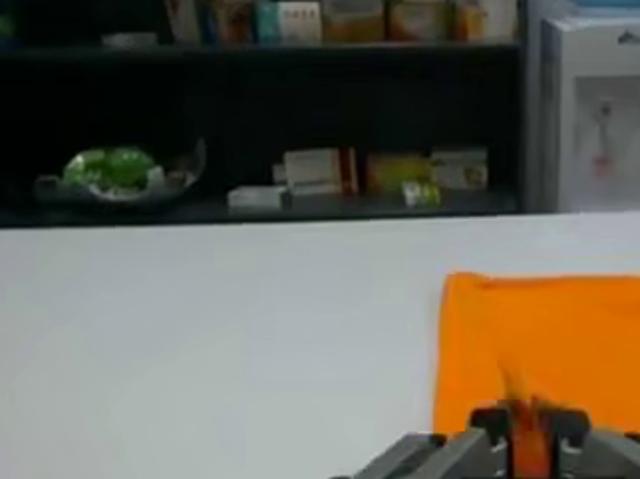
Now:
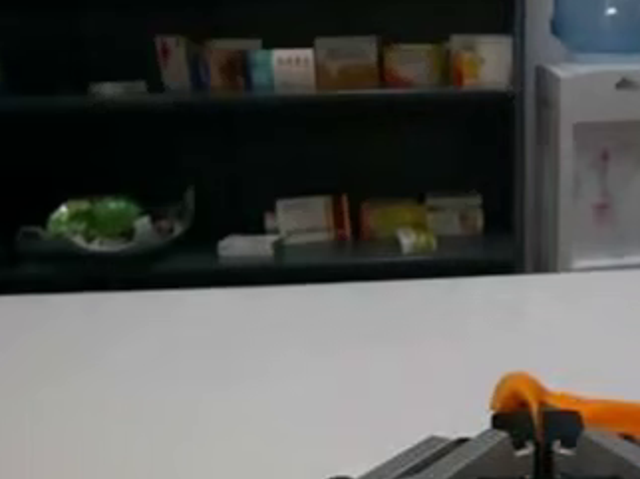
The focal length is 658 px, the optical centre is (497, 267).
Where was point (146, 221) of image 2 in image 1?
[158, 172]
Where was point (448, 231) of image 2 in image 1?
[452, 185]
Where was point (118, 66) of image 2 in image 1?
[129, 18]
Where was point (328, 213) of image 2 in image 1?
[335, 166]
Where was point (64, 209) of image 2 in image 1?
[80, 159]
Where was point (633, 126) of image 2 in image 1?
[634, 81]
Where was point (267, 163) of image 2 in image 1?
[275, 116]
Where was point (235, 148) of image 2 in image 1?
[244, 100]
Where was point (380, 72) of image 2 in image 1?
[385, 25]
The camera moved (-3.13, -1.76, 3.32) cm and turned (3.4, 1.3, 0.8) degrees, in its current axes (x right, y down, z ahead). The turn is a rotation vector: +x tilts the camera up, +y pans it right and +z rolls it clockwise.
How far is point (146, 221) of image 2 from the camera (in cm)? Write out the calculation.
In image 1: (158, 172)
Lens distortion: small
Without the rotation = (158, 172) rotated by (-3.4, -1.3, -0.8) degrees = (140, 216)
Shift in x = 140 - 146 = -6 px, too small to triangulate
Estimated depth ~ 146.3 cm
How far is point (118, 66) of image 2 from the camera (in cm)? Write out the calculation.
In image 1: (129, 18)
Lens distortion: small
Without the rotation = (129, 18) rotated by (-3.4, -1.3, -0.8) degrees = (114, 64)
Shift in x = 114 - 118 = -4 px, too small to triangulate
Estimated depth ~ 158.6 cm
